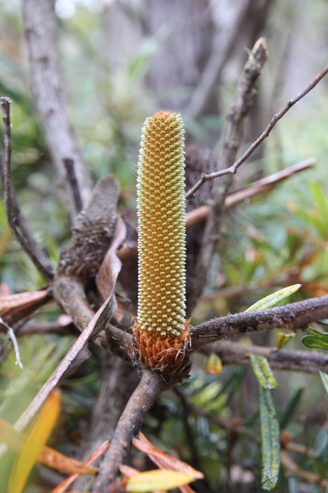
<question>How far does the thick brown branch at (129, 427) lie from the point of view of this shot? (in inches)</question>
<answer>8.2</answer>
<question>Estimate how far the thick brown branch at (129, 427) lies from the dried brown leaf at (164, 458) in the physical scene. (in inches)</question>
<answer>1.0</answer>
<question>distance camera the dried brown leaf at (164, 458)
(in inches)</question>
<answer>8.3</answer>
